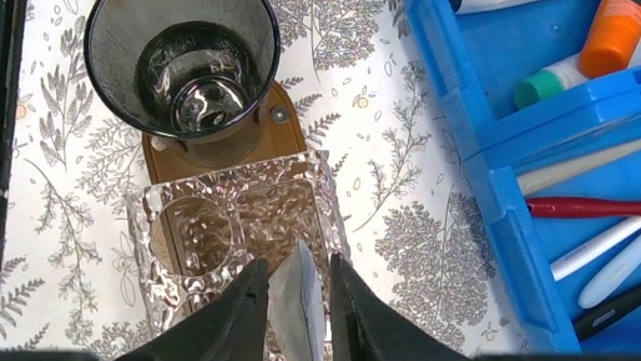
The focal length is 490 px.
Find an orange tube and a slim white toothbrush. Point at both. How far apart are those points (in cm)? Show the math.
Orange tube: at (619, 23), depth ≈ 30.7 cm
Slim white toothbrush: at (610, 276), depth ≈ 32.9 cm
Offset across the image ≈ 16.4 cm
Depth offset = 32.9 - 30.7 = 2.2 cm
Distance = √(offset across the image² + depth offset²) = √(16.4² + 2.2²) = 16.5 cm
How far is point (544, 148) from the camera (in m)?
0.263
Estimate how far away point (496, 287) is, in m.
0.338
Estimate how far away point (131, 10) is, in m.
0.223
